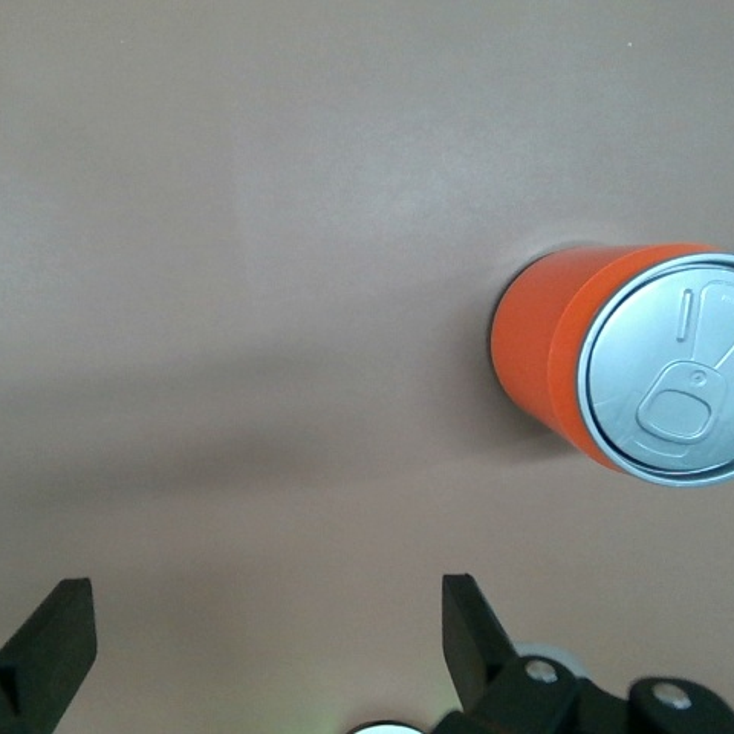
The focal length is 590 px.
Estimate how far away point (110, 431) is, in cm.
65.0
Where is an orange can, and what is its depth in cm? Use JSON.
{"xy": [649, 352], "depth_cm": 41.1}
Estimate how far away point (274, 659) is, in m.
0.701
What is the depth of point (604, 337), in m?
0.410
